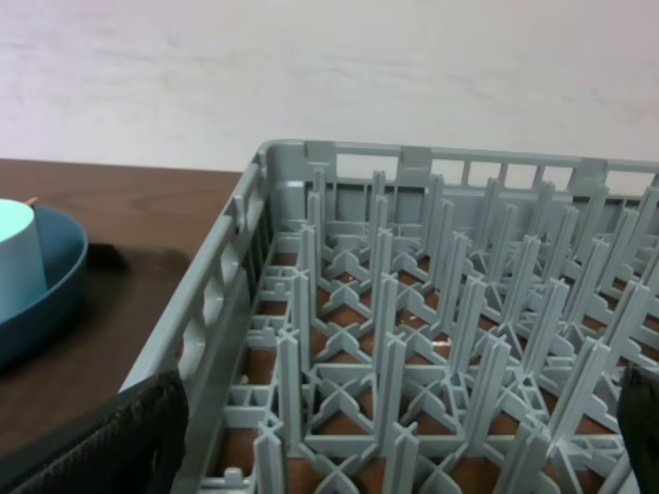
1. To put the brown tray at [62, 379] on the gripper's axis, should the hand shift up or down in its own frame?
The gripper should go down.
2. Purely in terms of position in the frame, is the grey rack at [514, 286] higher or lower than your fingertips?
The grey rack at [514, 286] is higher in the frame.
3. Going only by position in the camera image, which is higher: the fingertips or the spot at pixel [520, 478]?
The fingertips are higher in the camera image.
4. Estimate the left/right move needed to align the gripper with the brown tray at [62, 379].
Just about 215 millimetres left.
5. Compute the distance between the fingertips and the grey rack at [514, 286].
272 millimetres in a straight line.
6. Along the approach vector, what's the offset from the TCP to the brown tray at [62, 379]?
About 150 millimetres.
